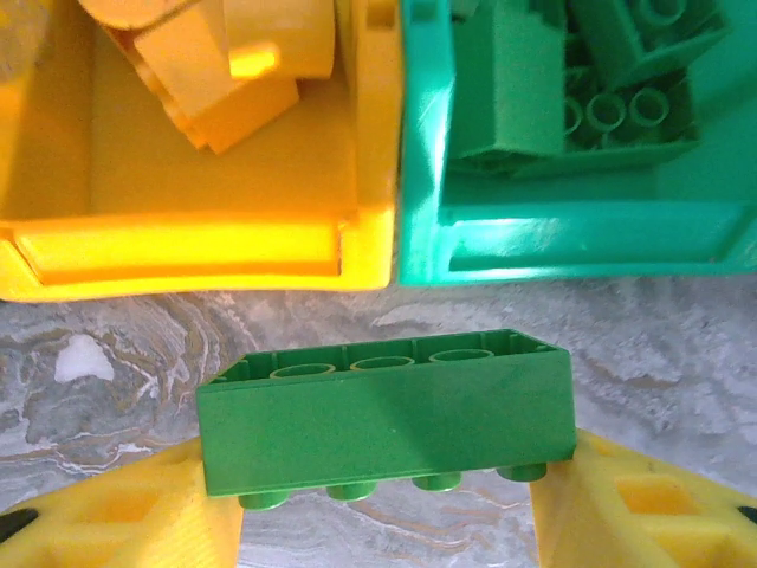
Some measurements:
**Question:** What depth would a depth sensor at the camera report for the green lego seen at (385, 426)?
(A) 0.136m (B) 0.043m (C) 0.076m
**Answer:** C

**Question:** What size is the green lego seen at (385, 426) along its longest edge?
(A) 0.062m (B) 0.030m
**Answer:** A

**Question:** Tell me how far into the scene the yellow container seen at (200, 249) sits, measured from the camera.
(A) 0.206m (B) 0.132m (C) 0.085m
**Answer:** B

**Question:** What's the distance to the green container seen at (568, 243) from the camera position?
(A) 0.281m (B) 0.135m (C) 1.224m (D) 0.587m
**Answer:** B

